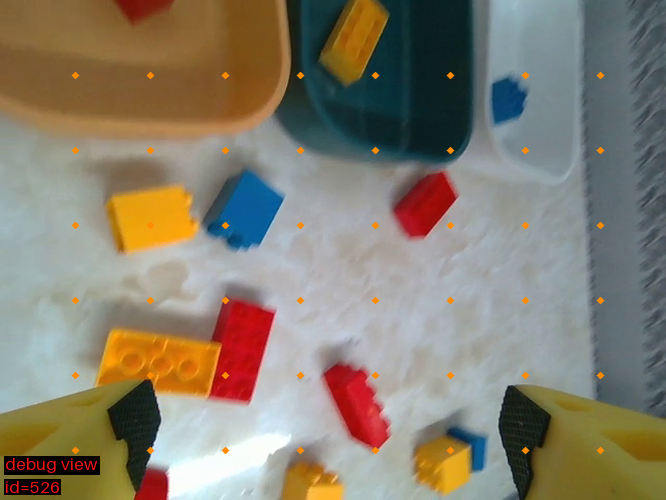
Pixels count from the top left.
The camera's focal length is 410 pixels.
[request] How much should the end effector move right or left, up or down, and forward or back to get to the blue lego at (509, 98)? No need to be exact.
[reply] right by 7 inches, up by 1 inch, forward by 14 inches
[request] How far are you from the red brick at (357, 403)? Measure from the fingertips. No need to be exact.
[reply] 9 inches
